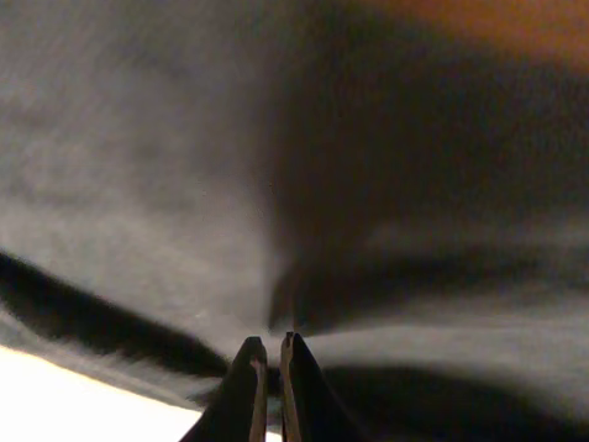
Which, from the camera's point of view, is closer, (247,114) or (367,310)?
(247,114)

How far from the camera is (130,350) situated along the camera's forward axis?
0.420 ft

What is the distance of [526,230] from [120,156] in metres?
0.09

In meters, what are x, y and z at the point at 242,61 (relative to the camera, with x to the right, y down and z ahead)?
(-0.010, -0.030, 0.074)

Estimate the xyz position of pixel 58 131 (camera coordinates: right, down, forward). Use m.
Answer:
(-0.054, -0.021, 0.088)

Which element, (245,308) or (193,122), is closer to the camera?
(193,122)

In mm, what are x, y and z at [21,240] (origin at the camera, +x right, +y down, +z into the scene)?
(-79, 6, 111)

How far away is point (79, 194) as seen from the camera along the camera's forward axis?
0.10 m

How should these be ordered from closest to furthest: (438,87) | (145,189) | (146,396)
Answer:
(438,87) → (145,189) → (146,396)

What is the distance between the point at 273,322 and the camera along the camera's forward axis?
112 mm

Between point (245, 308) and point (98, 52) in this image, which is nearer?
point (98, 52)

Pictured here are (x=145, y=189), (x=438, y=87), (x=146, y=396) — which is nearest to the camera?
(x=438, y=87)

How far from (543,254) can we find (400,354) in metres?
0.04

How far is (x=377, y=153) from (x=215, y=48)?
0.123 ft

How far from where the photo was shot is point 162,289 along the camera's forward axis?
0.11 m

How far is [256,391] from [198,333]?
0.169ft

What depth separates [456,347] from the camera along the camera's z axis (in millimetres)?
109

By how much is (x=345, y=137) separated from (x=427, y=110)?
16 millimetres

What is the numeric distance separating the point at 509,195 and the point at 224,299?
7.3 centimetres

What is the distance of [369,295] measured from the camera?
0.10 metres

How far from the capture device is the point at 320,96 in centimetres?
7.7

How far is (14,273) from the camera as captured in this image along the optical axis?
119 mm

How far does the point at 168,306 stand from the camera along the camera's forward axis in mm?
115
